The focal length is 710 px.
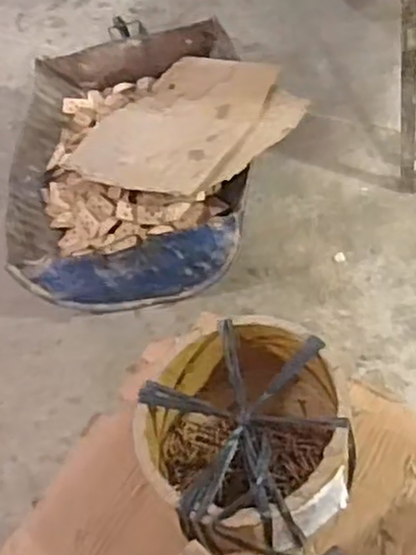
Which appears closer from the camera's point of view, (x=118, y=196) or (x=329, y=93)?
(x=118, y=196)

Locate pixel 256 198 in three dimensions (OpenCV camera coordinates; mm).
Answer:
(140, -230, 2017)

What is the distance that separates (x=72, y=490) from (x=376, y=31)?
1.86 m

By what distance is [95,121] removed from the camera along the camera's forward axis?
6.994ft

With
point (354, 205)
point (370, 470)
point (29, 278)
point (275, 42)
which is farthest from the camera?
point (275, 42)

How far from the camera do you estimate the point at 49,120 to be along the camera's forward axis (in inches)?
84.61

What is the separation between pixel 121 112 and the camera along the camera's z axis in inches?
83.12

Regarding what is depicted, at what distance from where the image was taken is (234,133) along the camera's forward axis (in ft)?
5.97

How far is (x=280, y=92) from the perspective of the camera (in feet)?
6.05

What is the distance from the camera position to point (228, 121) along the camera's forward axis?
186.6 cm

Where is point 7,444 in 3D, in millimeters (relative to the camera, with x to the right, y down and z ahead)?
(-448, 365, 1731)

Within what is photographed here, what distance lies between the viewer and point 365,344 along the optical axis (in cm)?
173.7

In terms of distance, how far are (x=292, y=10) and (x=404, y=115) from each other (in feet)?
3.28

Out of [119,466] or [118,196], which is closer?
[119,466]

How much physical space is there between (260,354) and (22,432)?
3.401 ft

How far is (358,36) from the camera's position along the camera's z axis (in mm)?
2244

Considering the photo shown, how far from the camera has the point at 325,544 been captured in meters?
0.76

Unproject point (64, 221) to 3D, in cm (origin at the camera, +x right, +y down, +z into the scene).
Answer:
(-38.7, -15.9, 196.2)

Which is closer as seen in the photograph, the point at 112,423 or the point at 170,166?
the point at 112,423

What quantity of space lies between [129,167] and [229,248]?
39.3 cm

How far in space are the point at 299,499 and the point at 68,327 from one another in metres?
1.24

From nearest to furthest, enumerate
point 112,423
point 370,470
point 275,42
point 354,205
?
point 370,470
point 112,423
point 354,205
point 275,42

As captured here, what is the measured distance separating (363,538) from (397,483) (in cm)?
6.5
